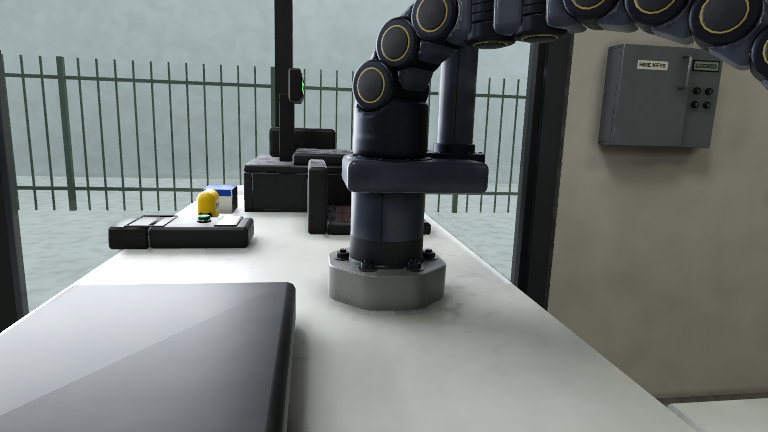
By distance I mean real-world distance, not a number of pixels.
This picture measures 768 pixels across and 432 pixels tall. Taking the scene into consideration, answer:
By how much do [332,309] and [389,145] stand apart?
0.215 metres

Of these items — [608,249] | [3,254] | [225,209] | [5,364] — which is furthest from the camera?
[608,249]

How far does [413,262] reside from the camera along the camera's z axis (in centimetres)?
62.2

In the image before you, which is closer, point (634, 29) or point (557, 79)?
point (634, 29)

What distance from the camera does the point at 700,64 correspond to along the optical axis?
179.1 cm

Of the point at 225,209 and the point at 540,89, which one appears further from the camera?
the point at 540,89

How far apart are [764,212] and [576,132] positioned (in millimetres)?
936

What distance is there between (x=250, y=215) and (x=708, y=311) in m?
1.992

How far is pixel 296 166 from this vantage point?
4.019 ft

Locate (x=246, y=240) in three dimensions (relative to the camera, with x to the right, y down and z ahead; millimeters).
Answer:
(-247, 44, 873)

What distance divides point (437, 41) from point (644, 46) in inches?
59.56

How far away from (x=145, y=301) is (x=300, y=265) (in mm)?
325

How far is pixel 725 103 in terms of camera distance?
192.1 cm

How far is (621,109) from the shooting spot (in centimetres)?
176.2

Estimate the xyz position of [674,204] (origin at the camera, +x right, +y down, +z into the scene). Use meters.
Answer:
(1.180, -0.047, 1.972)

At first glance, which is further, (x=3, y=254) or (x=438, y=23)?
(x=3, y=254)

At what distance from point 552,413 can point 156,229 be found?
71.1cm

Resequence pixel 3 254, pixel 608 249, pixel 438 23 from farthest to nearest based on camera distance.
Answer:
pixel 608 249
pixel 3 254
pixel 438 23

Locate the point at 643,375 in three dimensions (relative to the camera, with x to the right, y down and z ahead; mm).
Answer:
(1126, 692, 2107)

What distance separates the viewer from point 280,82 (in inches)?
66.83

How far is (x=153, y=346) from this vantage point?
1.259ft

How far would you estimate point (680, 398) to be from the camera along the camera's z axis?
2.150m

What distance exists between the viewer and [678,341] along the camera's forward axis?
2.100 m
